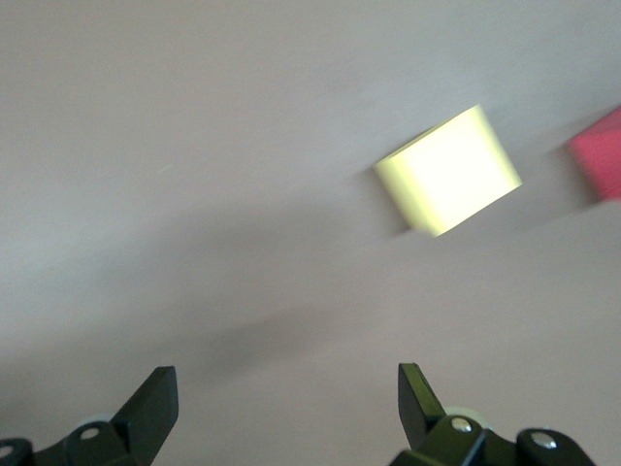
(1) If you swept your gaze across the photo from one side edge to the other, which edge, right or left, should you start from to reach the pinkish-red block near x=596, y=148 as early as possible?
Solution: right
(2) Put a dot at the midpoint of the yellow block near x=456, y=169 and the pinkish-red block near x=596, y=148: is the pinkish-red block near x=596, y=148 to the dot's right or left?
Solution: right
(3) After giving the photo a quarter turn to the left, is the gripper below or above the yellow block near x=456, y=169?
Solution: below
